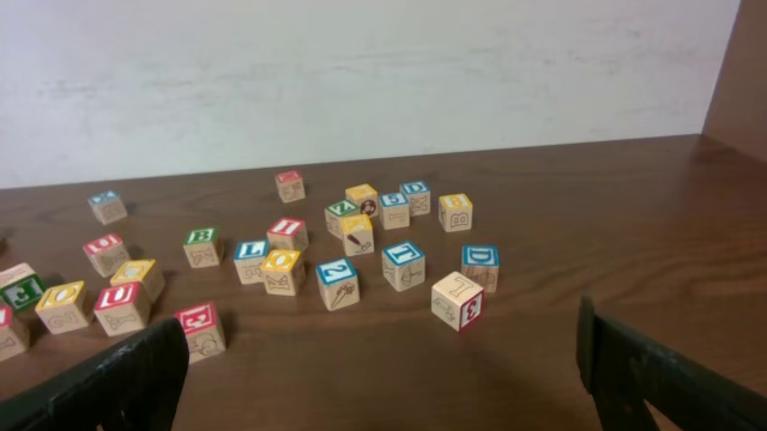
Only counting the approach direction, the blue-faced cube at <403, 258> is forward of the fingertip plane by 22.8 cm.
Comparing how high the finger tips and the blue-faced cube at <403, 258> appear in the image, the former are lower.
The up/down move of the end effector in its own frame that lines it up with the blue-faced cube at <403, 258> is 10.9 cm down.
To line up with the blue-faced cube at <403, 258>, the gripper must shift right.
